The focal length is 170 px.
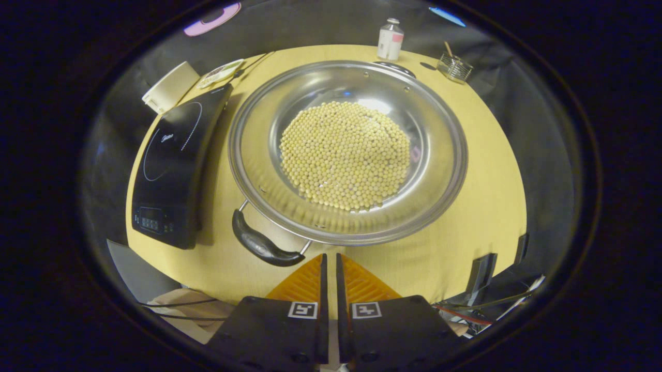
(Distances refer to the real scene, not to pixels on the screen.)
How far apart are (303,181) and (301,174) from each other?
1.1 centimetres

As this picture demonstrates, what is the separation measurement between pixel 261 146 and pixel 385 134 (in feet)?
0.582

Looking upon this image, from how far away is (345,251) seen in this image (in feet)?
0.622

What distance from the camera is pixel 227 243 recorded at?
7.95 inches

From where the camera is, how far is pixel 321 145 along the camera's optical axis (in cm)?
22.4

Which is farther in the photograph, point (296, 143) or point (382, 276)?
point (296, 143)

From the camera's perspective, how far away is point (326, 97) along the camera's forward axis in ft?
0.795

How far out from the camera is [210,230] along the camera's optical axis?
20.8 centimetres

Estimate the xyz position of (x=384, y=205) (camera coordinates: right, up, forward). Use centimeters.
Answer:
(6.5, -2.2, 19.5)

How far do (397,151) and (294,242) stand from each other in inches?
7.85

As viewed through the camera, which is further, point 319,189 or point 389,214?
point 319,189

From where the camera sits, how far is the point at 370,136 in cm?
22.4

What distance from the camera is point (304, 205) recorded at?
7.40 inches

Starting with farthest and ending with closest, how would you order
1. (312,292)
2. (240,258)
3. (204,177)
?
(204,177), (240,258), (312,292)

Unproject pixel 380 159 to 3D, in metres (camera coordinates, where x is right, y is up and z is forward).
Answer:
(0.067, 0.047, 0.215)

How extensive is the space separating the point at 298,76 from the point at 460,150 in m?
0.259

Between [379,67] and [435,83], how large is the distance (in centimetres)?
24.2

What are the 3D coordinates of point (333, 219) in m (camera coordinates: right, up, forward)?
(0.002, -0.037, 0.182)

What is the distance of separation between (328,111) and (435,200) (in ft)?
0.699

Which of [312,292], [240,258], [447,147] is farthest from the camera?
[240,258]

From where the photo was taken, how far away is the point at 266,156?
0.208m

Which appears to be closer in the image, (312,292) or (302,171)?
(312,292)

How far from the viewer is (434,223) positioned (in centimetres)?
19.3
